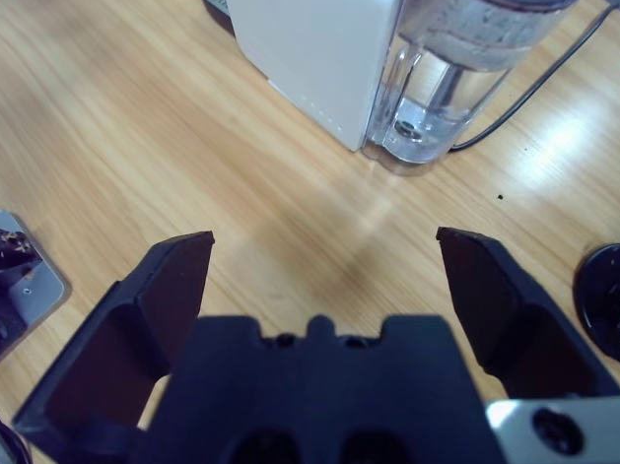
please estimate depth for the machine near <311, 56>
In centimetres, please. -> 23.5
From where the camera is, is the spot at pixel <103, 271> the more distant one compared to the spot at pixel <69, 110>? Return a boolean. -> false
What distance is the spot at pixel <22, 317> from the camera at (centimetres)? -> 23.8
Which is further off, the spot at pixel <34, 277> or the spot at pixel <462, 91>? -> spot at pixel <34, 277>
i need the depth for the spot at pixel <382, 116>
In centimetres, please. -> 23.7
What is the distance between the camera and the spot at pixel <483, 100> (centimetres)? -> 19.6
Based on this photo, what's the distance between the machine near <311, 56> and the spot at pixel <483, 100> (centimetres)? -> 13.0
